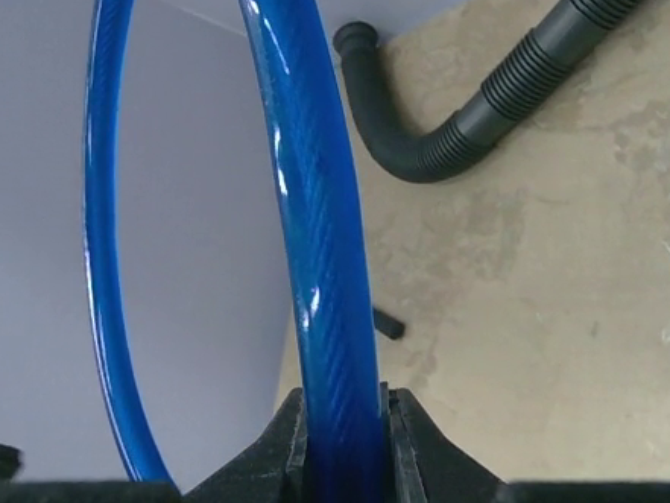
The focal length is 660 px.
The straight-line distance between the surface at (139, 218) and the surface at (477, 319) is 445mm.
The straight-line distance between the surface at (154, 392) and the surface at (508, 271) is 472mm.
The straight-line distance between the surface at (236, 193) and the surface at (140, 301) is 183mm.
